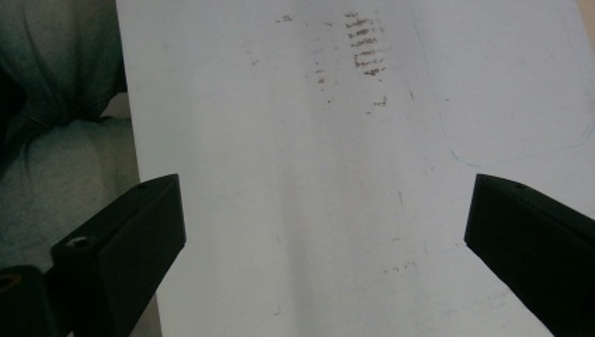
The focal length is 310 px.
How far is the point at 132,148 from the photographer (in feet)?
1.21

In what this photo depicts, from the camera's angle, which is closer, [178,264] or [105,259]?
[105,259]

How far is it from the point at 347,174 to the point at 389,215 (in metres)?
0.06

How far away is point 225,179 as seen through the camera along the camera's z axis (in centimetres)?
28.6

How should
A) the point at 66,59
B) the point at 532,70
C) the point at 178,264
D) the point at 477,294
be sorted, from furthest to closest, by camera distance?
the point at 66,59 > the point at 532,70 > the point at 477,294 > the point at 178,264

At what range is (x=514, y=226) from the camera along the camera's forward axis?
0.08m

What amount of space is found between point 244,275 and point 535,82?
0.37 meters

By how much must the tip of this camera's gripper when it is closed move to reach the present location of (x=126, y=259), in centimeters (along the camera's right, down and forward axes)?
(-4.6, 1.3, -4.6)

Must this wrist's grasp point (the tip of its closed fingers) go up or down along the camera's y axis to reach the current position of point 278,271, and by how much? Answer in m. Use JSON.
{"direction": "down", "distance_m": 0.088}

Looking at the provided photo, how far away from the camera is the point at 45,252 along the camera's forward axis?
1.107 ft

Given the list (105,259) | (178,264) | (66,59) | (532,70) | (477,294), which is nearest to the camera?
(105,259)

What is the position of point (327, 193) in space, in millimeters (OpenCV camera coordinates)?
(29, 24, 293)

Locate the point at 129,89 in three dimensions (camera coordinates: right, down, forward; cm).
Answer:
(-15.9, -7.5, 28.7)

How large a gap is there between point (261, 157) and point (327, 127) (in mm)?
72

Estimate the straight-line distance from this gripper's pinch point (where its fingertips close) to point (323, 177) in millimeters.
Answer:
183

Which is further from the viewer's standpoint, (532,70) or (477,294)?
(532,70)

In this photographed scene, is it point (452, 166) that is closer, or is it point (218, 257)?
point (218, 257)

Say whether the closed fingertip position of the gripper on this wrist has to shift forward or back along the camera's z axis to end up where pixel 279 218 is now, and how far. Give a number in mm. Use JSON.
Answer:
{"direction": "forward", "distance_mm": 173}

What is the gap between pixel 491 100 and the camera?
32.5 cm

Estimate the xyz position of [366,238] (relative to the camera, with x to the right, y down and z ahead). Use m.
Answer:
(0.067, 0.067, 0.291)

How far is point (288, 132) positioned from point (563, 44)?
331 mm

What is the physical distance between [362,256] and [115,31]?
0.47m

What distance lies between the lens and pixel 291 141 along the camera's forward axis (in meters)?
0.30

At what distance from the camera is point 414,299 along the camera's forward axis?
28.7cm

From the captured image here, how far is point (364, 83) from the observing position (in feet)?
1.02

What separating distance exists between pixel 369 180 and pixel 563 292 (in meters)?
0.23

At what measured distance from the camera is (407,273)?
29.0 centimetres
